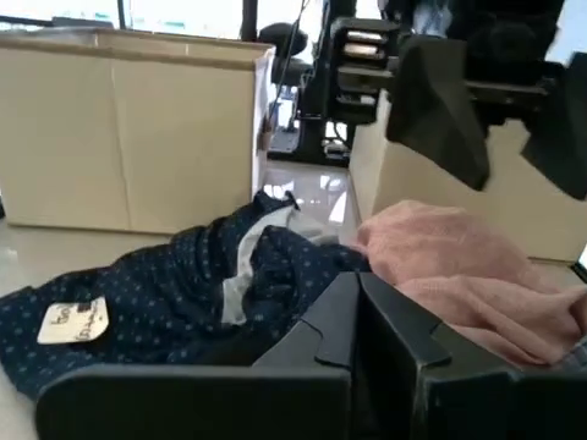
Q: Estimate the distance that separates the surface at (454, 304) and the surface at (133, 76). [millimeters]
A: 368 millimetres.
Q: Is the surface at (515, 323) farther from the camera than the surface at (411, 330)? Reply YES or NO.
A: YES.
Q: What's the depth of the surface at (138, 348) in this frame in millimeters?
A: 321 millimetres.
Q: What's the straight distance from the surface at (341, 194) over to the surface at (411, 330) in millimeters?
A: 581 millimetres.
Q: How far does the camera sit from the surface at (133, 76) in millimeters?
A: 408 millimetres.
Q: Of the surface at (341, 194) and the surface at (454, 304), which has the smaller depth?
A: The surface at (454, 304).
